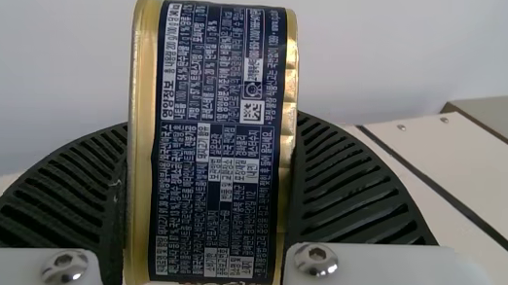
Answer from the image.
(1) Any idea how wide the can is? Report lengths in centimetres.
Solution: About 4.5 centimeters.
(2) length the can please
Report lengths in centimetres.
Solution: 7.8 centimeters end to end.
